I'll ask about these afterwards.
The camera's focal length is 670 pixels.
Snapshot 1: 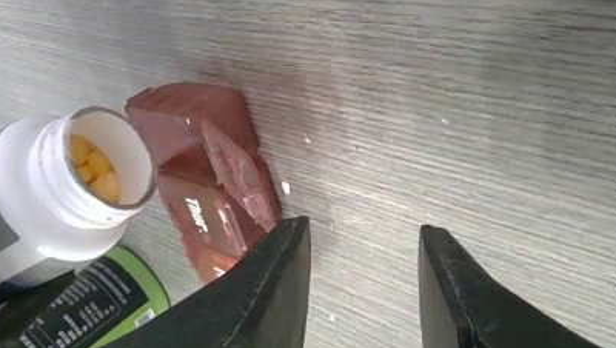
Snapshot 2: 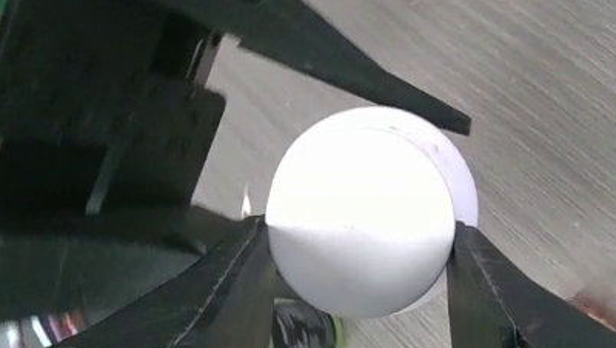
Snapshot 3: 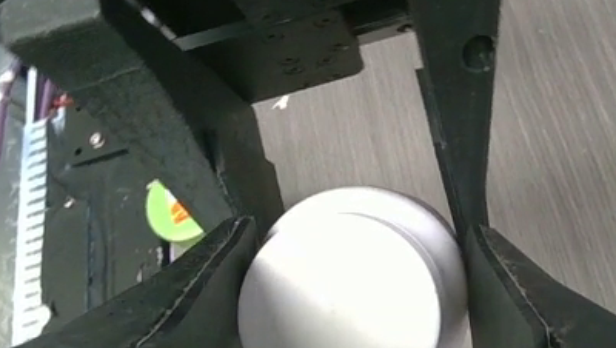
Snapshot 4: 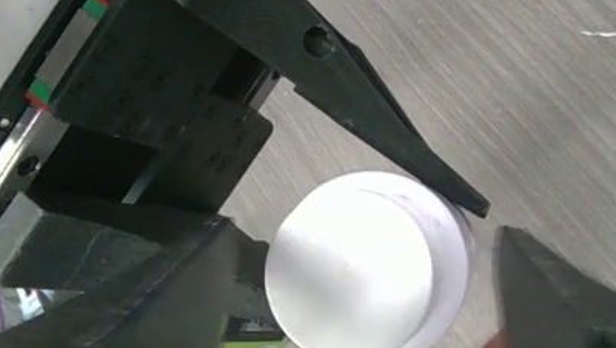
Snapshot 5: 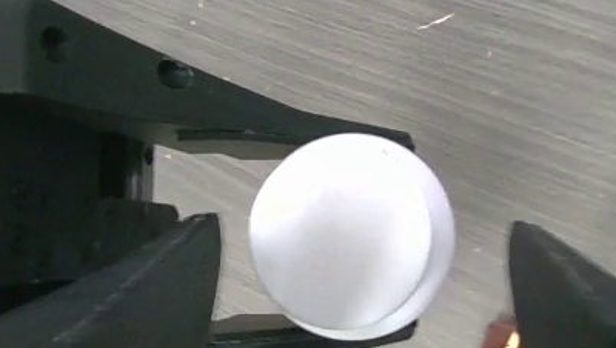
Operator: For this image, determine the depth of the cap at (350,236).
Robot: 13.8cm
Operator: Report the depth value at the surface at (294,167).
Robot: 14.5cm
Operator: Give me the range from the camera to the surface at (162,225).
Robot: 21.8cm
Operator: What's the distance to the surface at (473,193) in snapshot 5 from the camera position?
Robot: 40.0cm
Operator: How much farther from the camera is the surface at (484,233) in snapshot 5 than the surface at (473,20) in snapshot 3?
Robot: 25.5cm
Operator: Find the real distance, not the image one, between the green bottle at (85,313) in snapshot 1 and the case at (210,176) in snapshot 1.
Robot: 17.0cm
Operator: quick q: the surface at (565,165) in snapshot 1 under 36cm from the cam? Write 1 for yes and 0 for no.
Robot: 1
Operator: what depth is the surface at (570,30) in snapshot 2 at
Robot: 39.1cm
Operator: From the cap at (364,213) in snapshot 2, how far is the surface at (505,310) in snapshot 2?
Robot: 4.7cm
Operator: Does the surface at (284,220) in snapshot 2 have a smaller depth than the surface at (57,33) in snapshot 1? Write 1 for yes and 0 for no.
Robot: 1
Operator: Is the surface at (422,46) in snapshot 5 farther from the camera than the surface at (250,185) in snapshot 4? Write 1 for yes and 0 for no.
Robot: 0
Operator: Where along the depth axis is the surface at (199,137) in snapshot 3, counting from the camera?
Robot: 16.1cm
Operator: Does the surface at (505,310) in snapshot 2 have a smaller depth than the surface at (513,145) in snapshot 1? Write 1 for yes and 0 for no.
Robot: 1
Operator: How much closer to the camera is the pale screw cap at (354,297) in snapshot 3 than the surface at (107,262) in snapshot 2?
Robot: 3.9cm
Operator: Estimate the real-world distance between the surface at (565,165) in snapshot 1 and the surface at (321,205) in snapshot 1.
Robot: 9.6cm
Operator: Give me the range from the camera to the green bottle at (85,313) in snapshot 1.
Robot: 35.5cm
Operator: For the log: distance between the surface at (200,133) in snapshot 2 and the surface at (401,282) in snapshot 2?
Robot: 10.8cm
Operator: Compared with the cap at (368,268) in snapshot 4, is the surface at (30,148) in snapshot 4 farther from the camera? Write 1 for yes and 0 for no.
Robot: 1
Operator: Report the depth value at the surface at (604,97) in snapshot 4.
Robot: 39.5cm
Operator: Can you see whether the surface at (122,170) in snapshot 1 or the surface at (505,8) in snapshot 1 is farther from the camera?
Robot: The surface at (122,170) in snapshot 1
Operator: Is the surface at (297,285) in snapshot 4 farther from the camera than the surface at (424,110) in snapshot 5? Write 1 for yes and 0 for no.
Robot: 0
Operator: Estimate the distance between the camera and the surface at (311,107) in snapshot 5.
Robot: 45.7cm
